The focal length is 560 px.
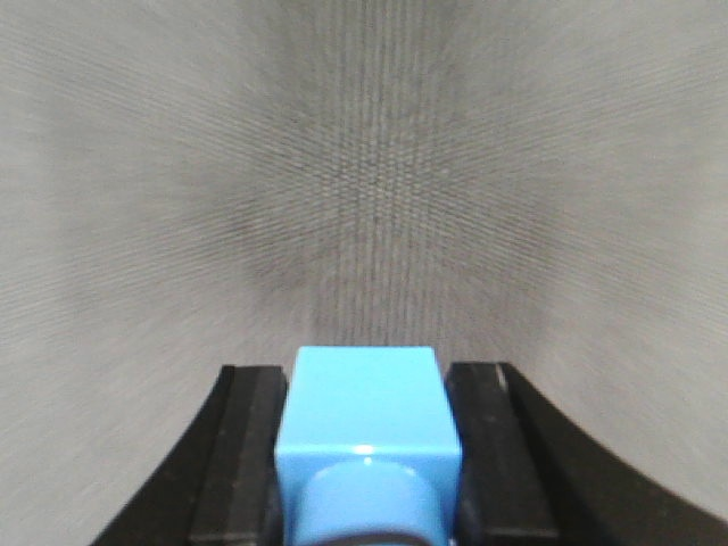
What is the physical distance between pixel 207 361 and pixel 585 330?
0.345 ft

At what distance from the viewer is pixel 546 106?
0.469ft

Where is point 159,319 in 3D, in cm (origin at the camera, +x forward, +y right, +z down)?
(15.5, -5.6, 1.7)

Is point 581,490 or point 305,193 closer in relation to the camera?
point 581,490

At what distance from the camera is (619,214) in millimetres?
149

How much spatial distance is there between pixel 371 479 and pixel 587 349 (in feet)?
0.33

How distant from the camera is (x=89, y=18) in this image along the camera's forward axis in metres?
0.14

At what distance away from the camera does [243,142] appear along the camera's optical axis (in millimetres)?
145

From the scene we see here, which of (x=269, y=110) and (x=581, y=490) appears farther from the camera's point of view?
(x=269, y=110)

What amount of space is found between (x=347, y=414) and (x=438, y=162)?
0.08 meters

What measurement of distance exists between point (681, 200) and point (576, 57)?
0.155ft

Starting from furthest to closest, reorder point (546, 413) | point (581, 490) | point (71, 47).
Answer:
point (71, 47) → point (546, 413) → point (581, 490)

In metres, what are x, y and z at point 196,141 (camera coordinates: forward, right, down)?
(0.145, -0.043, -0.029)

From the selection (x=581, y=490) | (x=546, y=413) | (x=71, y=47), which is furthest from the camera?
(x=71, y=47)

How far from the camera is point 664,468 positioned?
0.545 ft

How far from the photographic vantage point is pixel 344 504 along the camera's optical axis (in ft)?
0.25

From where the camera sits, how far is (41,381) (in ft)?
0.52

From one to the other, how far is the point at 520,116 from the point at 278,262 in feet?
0.24

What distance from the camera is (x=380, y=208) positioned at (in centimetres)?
14.9

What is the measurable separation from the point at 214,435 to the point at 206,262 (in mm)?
71

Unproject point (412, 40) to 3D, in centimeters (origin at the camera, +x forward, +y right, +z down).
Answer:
(13.9, 1.2, -5.3)

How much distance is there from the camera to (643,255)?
0.498 ft

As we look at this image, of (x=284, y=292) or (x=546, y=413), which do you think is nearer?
(x=546, y=413)
